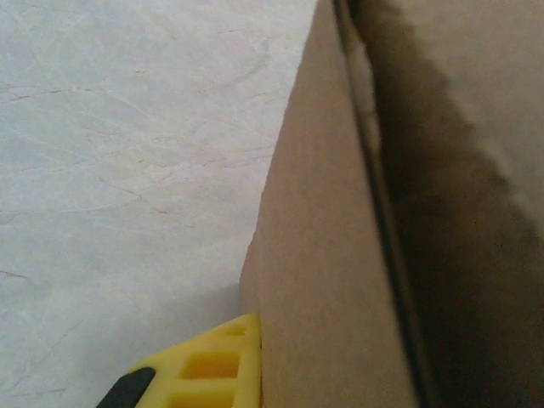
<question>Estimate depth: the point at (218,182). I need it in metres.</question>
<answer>Depth: 0.181 m.</answer>
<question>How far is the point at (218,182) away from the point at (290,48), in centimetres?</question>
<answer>They're about 12.9 cm apart.</answer>
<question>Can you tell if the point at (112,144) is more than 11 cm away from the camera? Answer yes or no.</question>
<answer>yes</answer>
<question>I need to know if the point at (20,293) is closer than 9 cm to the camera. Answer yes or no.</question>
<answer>no</answer>
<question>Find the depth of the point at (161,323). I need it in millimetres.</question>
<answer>145 mm from the camera.</answer>
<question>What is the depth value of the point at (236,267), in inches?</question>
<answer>Approximately 6.6 in.</answer>
